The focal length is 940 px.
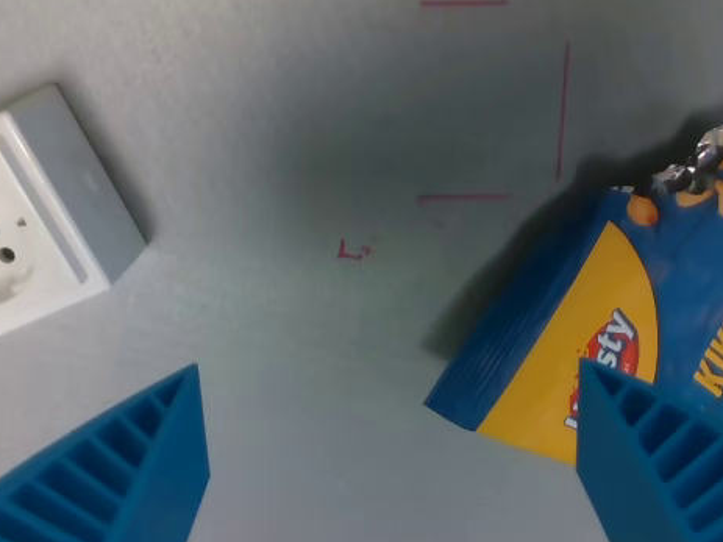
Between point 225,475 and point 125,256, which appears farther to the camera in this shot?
point 225,475

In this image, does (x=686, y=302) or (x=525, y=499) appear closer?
(x=686, y=302)

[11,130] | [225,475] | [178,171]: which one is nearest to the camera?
[11,130]

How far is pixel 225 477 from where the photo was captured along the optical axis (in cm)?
37.8

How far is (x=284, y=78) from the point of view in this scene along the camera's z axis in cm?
32.5

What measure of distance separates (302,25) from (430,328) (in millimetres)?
119

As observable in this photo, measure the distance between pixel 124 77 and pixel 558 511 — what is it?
236 mm

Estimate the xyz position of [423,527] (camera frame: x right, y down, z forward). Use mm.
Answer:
(26, 106, 386)

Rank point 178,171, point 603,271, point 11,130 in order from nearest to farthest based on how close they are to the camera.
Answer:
point 11,130 < point 603,271 < point 178,171

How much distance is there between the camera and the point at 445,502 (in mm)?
381

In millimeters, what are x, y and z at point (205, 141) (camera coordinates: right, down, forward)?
(-54, -45, 333)

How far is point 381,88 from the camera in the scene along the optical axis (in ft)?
1.070

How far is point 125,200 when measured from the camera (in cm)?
34.0

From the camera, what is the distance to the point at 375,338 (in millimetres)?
358

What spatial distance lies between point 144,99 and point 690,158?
18.5 cm

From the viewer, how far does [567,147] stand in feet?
1.091

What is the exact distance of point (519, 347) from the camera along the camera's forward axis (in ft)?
1.044

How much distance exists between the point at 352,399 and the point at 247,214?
8.3cm

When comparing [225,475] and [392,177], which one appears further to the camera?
[225,475]

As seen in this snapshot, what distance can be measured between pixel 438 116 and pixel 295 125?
0.049 metres

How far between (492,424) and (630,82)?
4.98 inches

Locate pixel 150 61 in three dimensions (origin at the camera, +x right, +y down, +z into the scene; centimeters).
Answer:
(-7.1, -7.0, 32.4)

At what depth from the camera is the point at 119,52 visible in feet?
1.059
